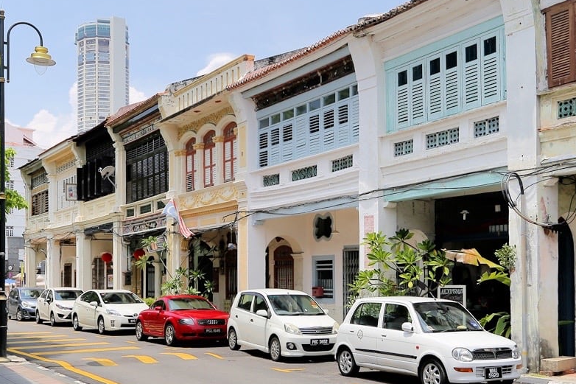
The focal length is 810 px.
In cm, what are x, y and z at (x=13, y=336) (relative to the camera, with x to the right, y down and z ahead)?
(-908, 477, 2720)

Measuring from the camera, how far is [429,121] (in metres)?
18.7

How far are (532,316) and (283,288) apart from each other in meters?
12.7

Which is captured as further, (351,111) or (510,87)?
(351,111)

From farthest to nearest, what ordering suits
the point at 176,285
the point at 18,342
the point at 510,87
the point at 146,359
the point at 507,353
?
the point at 176,285 → the point at 18,342 → the point at 146,359 → the point at 510,87 → the point at 507,353

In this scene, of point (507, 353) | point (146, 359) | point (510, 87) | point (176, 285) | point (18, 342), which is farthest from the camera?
point (176, 285)

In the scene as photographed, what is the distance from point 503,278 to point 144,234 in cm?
2102

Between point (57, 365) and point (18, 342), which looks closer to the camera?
point (57, 365)

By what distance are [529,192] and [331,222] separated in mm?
9573

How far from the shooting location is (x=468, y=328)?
1430cm

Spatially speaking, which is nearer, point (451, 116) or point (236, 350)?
point (451, 116)

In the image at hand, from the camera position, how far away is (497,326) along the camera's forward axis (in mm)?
16762

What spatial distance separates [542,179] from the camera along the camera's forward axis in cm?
1548

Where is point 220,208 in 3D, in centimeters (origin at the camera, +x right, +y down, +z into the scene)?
(-234, 58, 2834)

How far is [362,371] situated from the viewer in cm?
1657

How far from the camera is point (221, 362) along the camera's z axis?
18564 millimetres

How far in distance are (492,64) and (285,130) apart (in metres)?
9.07

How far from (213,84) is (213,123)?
1416 mm

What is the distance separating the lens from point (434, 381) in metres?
13.4

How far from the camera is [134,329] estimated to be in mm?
27267

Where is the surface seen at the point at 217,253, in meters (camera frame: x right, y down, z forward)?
(-2.67, 2.34, 31.03)

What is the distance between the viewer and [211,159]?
29.5m

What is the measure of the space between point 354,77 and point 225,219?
27.9 feet
